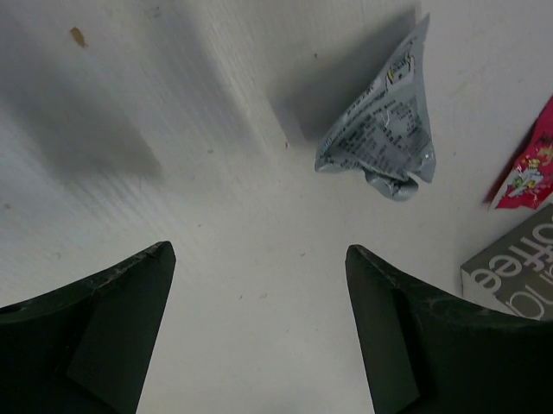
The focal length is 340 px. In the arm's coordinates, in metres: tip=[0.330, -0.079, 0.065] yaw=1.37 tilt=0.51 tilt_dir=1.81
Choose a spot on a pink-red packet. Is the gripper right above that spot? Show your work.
Pink-red packet: at (527, 185)
Going straight down, the gripper lands at: (218, 188)
Gap right in the image ≈ 0.281 m
Gap up in the image ≈ -0.069 m
Image right, in the arm's axes = (cos(yaw), sin(yaw)) = (cos(1.37), sin(1.37)) = (0.199, 0.980)
Image up, in the arm's axes = (-sin(yaw), cos(yaw)) = (-0.980, 0.199)
Move = gap right × image right + gap up × image up = 0.281 × (0.199, 0.980) + (-0.069) × (-0.980, 0.199) = (0.124, 0.262) m
Target = tip + move = (0.330, -0.079) + (0.124, 0.262) = (0.454, 0.183) m
Length of the move = √(0.124² + 0.262²) = 0.290 m
Lined up (within 0.02 m)? 0.290 ≥ 0.02, so no
